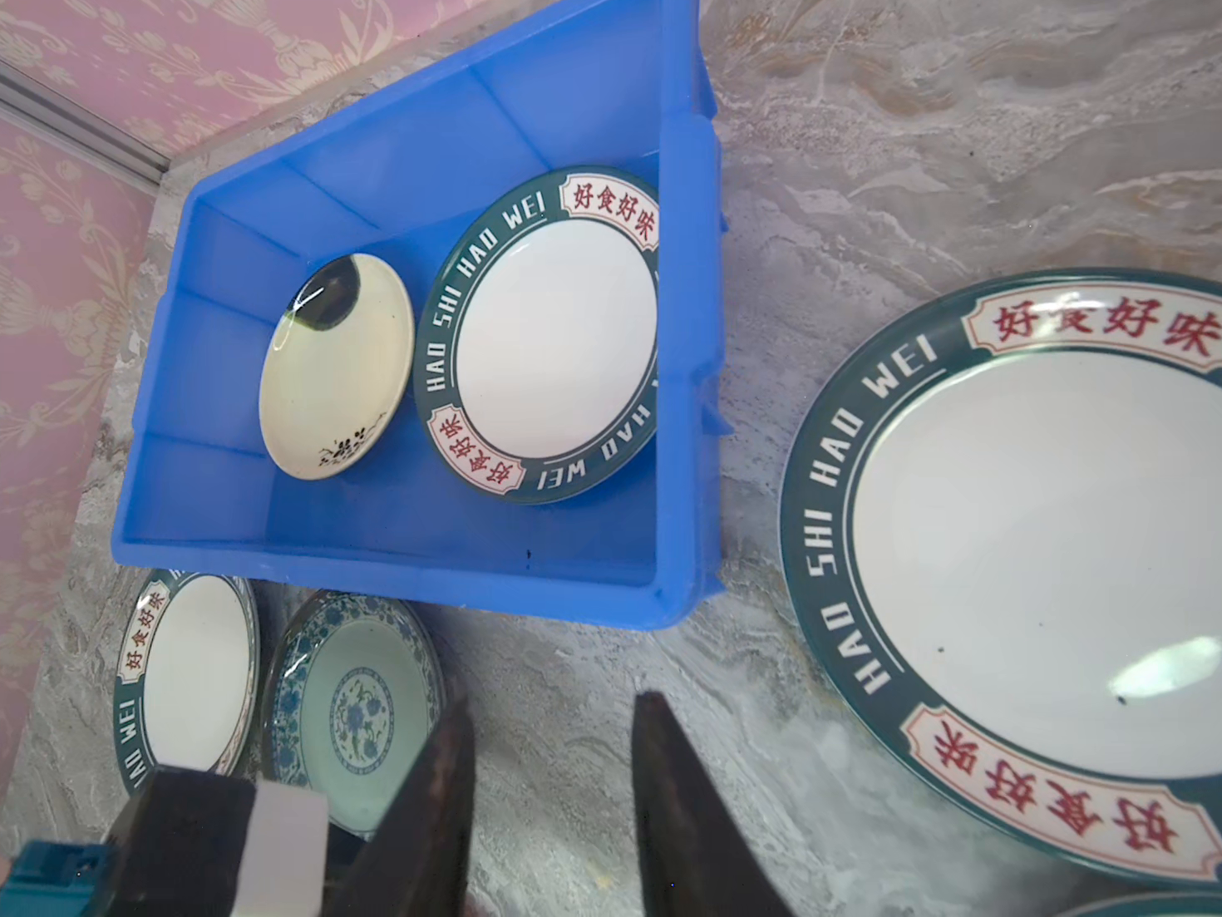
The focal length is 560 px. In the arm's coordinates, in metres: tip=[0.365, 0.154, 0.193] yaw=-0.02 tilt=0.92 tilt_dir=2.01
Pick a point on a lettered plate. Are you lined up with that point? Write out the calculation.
Lettered plate: pixel (1064, 495)
Where the gripper would land if it went straight down: (754, 652)
Error right in the image ~ 0.114 m
Error up in the image ~ 0.051 m
Image right, in the arm's axes = (cos(yaw), sin(yaw)) = (cos(-0.02), sin(-0.02)) = (1.000, -0.020)
Image up, in the arm's axes = (-sin(yaw), cos(yaw)) = (0.020, 1.000)
Move = error right * image right + error up * image up = 0.114 * (1.000, -0.020) + 0.051 * (0.020, 1.000) = (0.115, 0.049) m
Target = tip + move = (0.365, 0.154) + (0.115, 0.049) = (0.480, 0.203) m
Length of the move = sqrt(0.115**2 + 0.049**2) = 0.125 m
Lined up (within 0.02 m)? 0.125 >= 0.02, so no
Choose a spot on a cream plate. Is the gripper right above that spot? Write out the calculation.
Cream plate: pixel (332, 382)
Where the gripper would land if it went straight down: (754, 652)
Error right in the image ~ -0.270 m
Error up in the image ~ 0.164 m
Image right, in the arm's axes = (cos(yaw), sin(yaw)) = (cos(-0.02), sin(-0.02)) = (1.000, -0.020)
Image up, in the arm's axes = (-sin(yaw), cos(yaw)) = (0.020, 1.000)
Move = error right * image right + error up * image up = -0.270 * (1.000, -0.020) + 0.164 * (0.020, 1.000) = (-0.267, 0.169) m
Target = tip + move = (0.365, 0.154) + (-0.267, 0.169) = (0.098, 0.323) m
Length of the move = sqrt((-0.267)**2 + 0.169**2) = 0.316 m
Lined up (within 0.02 m)? 0.316 >= 0.02, so no
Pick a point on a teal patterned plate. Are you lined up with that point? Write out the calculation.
Teal patterned plate: pixel (355, 700)
Where the gripper would land if it went straight down: (754, 652)
Error right in the image ~ -0.238 m
Error up in the image ~ -0.031 m
Image right, in the arm's axes = (cos(yaw), sin(yaw)) = (cos(-0.02), sin(-0.02)) = (1.000, -0.020)
Image up, in the arm's axes = (-sin(yaw), cos(yaw)) = (0.020, 1.000)
Move = error right * image right + error up * image up = -0.238 * (1.000, -0.020) + (-0.031) * (0.020, 1.000) = (-0.239, -0.026) m
Target = tip + move = (0.365, 0.154) + (-0.239, -0.026) = (0.126, 0.128) m
Length of the move = sqrt((-0.239)**2 + (-0.026)**2) = 0.240 m
Lined up (within 0.02 m)? 0.240 >= 0.02, so no
